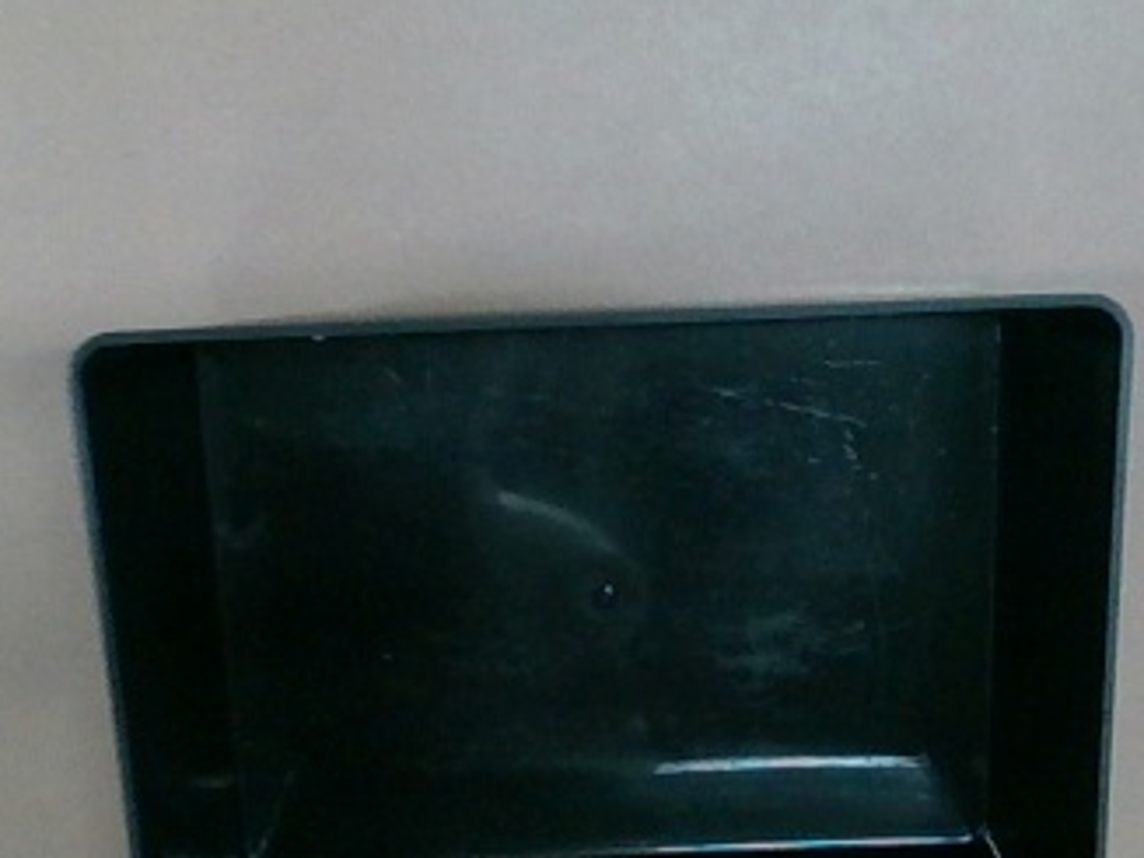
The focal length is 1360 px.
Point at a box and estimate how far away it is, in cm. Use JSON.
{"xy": [589, 670], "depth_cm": 53.8}
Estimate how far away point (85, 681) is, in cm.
54.3
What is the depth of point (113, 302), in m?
0.508
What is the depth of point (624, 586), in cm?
52.9
